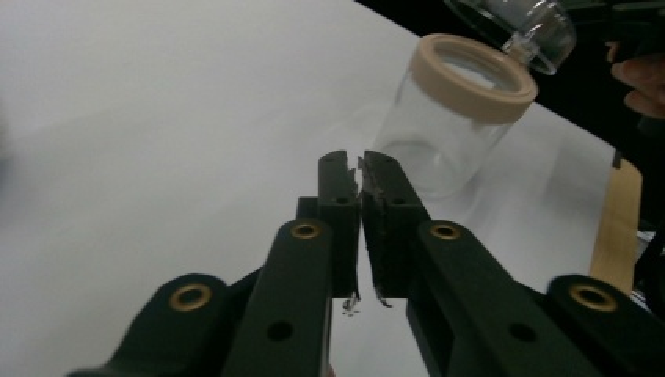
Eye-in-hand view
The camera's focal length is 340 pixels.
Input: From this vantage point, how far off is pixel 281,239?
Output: 2.9 in or so.
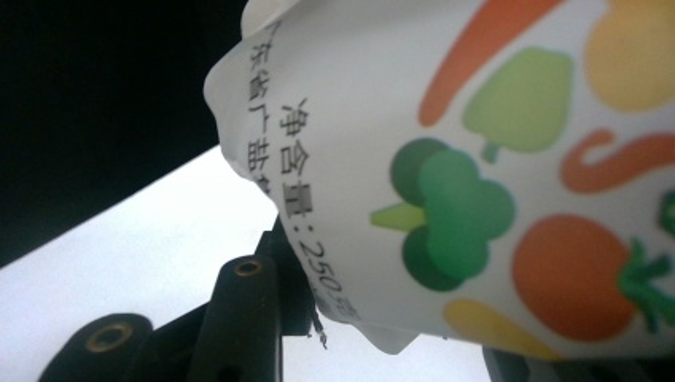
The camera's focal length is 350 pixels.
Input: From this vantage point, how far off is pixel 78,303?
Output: 9.6 in or so.
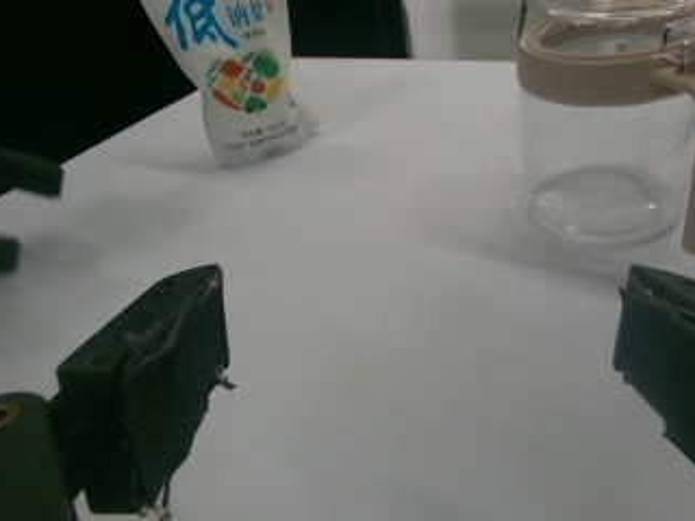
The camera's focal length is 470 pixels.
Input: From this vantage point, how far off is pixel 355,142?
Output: 14.7 in or so.
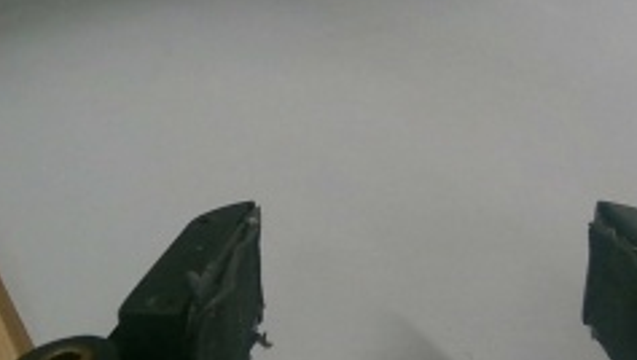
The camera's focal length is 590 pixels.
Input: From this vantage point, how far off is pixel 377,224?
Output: 6.6 in or so.
